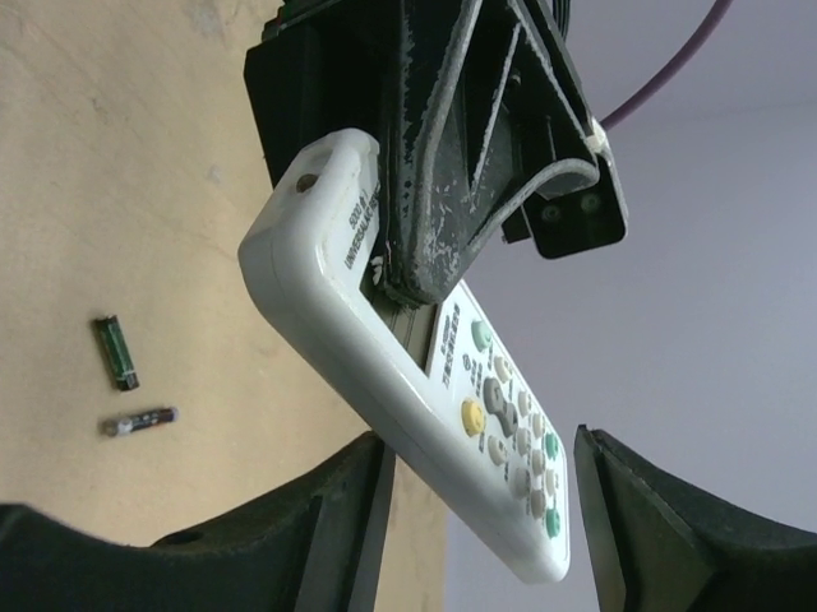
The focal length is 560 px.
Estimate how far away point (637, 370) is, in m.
0.81
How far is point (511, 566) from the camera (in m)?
0.15
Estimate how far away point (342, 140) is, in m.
0.11
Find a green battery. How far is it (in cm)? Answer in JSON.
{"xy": [111, 341], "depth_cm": 29.8}
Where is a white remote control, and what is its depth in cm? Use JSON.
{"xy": [416, 364], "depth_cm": 10.8}
